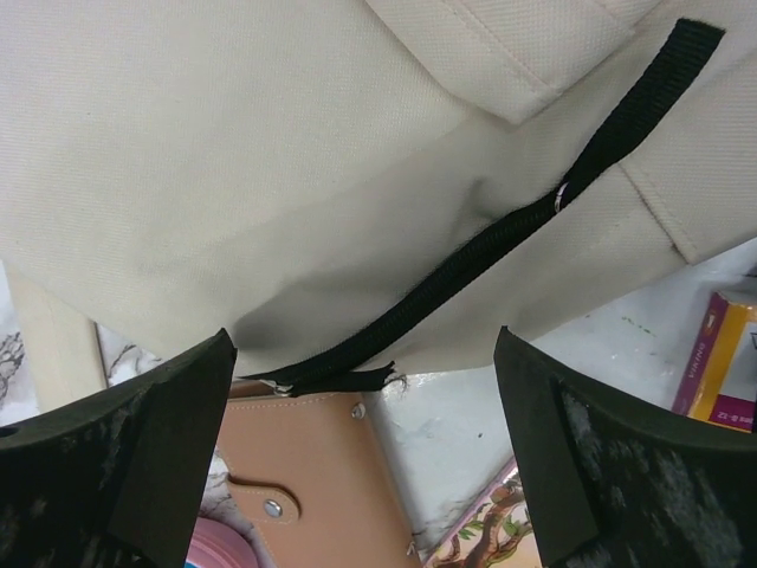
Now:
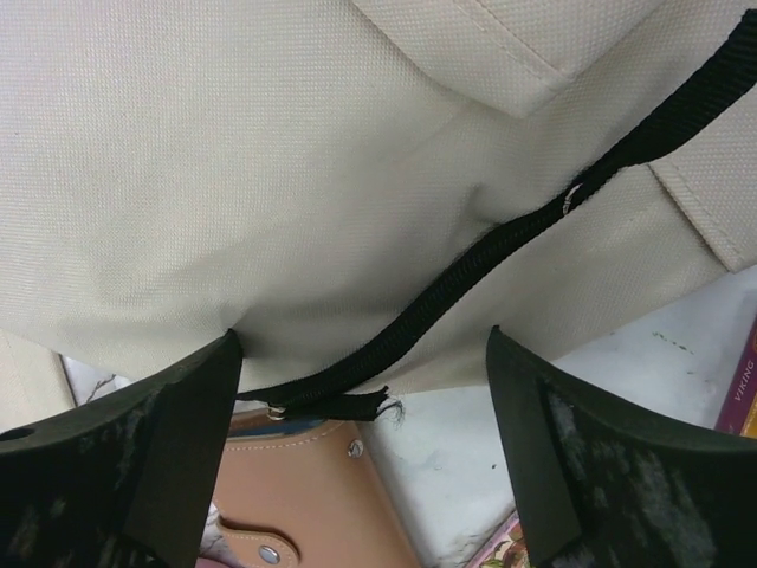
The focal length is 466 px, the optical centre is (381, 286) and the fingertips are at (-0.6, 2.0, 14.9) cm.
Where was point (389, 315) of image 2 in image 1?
[394, 296]
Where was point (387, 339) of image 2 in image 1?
[392, 318]
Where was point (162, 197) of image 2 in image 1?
[201, 176]
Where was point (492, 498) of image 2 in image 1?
[477, 466]
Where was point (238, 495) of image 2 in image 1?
[247, 452]
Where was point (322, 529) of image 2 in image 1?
[323, 485]
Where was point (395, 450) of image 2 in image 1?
[394, 417]
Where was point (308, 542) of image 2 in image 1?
[308, 498]
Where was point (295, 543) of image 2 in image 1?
[297, 499]
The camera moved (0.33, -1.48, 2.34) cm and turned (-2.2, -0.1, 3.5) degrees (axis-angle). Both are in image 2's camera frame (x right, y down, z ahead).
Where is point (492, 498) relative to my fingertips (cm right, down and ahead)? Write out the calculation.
Same point in image 1: (477, 466)
Lens distortion: small
With the camera's turn undone = (477, 466) rotated by (2.2, 0.1, -3.5) degrees = (487, 440)
Parallax in y = 440 - 498 = -58 px
Pixels from centre = 440 - 286 = 154 px
Depth = (focal length · move down - pixels from centre · move ahead) / parallax = (466 · (-1.48) - 154 · 2.34) / (-58) = (-689.68 - 360.36) / (-58) = -1050.04 / (-58) = 18.1 cm
Right of the camera = (x - centre x) · depth / focal length = (492 - 381) · 18.1 / 466 = 4.3 cm
Down from the camera = (y - centre y) · depth / focal length = (498 - 286) · 18.1 / 466 = 8.2 cm
Offset = (right, down, depth) - fingertips = (4.3, 8.2, 18.1) - (-0.6, 2.0, 14.9) = (4.9, 6.2, 3.2) cm
Would closing now pinch that exact spot? no
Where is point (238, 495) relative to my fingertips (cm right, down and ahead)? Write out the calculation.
Same point in image 1: (247, 452)
Lens distortion: small
With the camera's turn undone = (247, 452) rotated by (2.2, 0.1, -3.5) degrees = (259, 440)
Parallax in y = 440 - 495 = -55 px
Pixels from centre = 440 - 286 = 154 px
Depth = (focal length · move down - pixels from centre · move ahead) / parallax = (466 · (-1.48) - 154 · 2.34) / (-55) = (-689.68 - 360.36) / (-55) = -1050.04 / (-55) = 19.1 cm
Right of the camera = (x - centre x) · depth / focal length = (238 - 381) · 19.1 / 466 = -5.9 cm
Down from the camera = (y - centre y) · depth / focal length = (495 - 286) · 19.1 / 466 = 8.6 cm
Offset = (right, down, depth) - fingertips = (-5.9, 8.6, 19.1) - (-0.6, 2.0, 14.9) = (-5.3, 6.6, 4.2) cm
Would closing now pinch that exact spot? no
